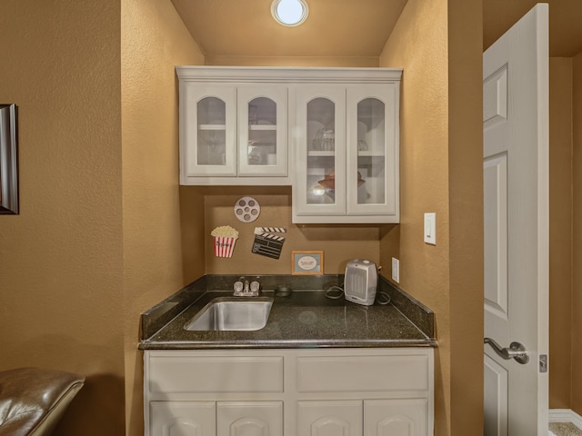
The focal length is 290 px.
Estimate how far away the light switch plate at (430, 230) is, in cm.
122.5
